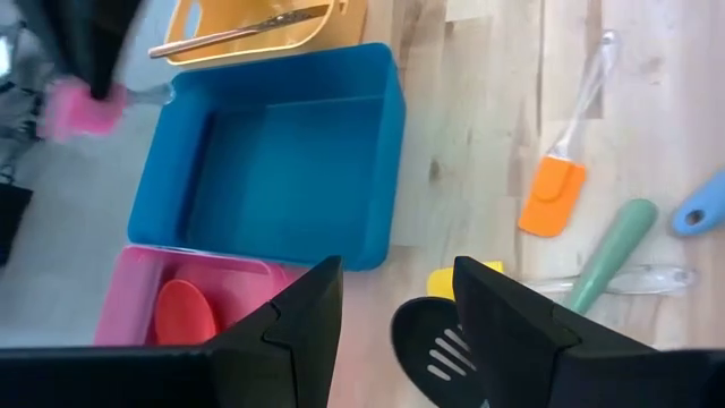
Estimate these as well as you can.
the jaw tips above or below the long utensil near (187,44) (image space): below
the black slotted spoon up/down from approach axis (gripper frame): down 126 millimetres
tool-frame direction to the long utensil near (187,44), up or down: up
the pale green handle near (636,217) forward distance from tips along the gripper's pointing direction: 132 millimetres
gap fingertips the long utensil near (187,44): 376 millimetres
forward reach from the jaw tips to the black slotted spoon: 116 millimetres
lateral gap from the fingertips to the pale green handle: right 171 millimetres
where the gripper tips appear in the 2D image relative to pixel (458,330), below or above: above
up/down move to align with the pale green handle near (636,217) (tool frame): down 34 millimetres
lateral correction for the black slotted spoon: right
